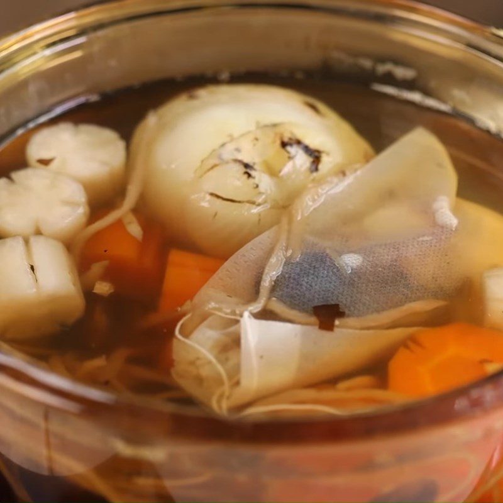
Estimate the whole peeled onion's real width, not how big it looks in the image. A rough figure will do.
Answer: About 3 in.
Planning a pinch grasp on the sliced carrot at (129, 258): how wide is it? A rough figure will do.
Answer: Around 1 in across.
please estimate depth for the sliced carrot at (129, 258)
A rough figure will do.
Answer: Close to 14 in.
